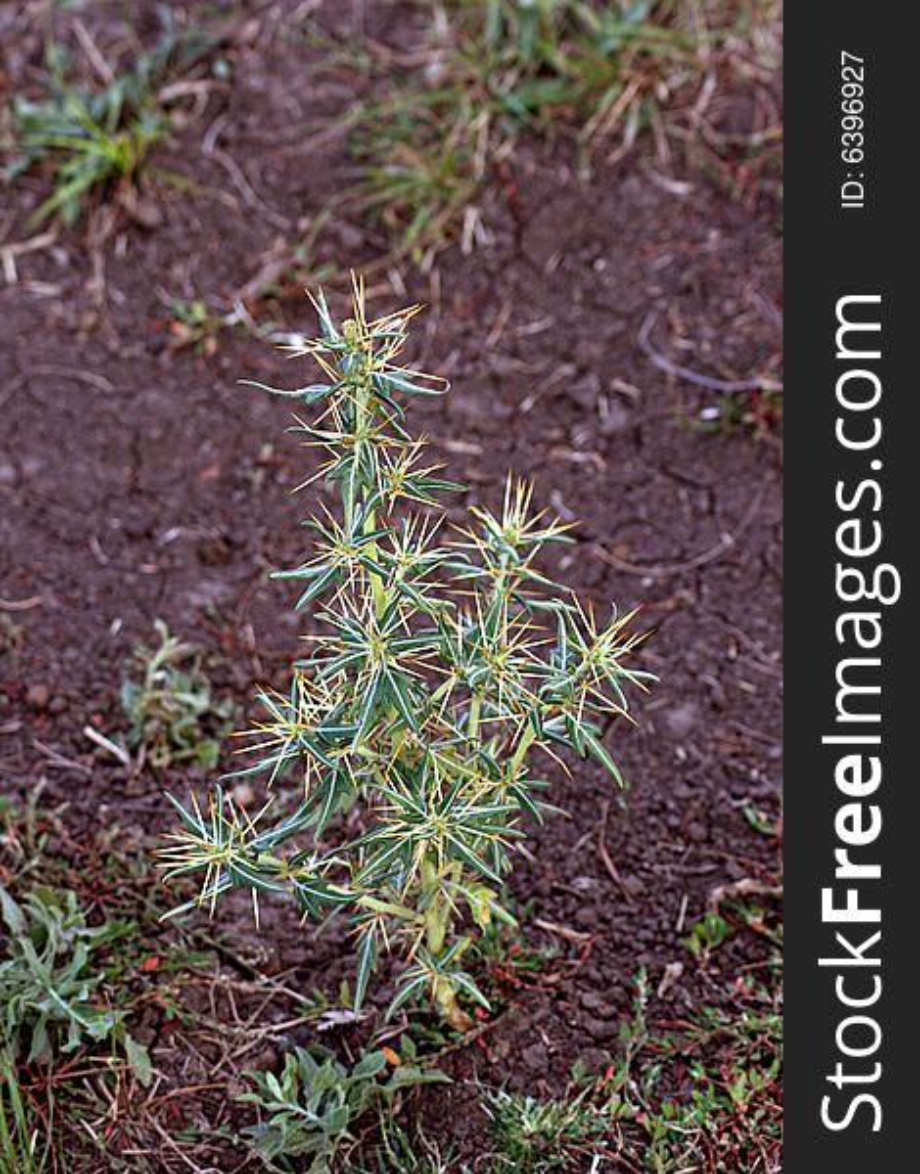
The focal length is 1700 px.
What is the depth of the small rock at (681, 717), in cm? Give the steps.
Opposite edges: (681, 703), (681, 737)
True size: about 6.2 cm
Apparent size = 737 - 703 = 34 px
Depth = focal length * true size / apparent size = 1700 * 6.2 / 34 = 310.0 cm
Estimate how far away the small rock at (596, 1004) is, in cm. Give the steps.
Opposite edges: (582, 992), (610, 1018)
True size: about 6.0 cm
Apparent size = sqrt((610 - 582)^2 + (1018 - 992)^2) = 38 px
Depth = focal length * true size / apparent size = 1700 * 6.0 / 38 = 268.4 cm
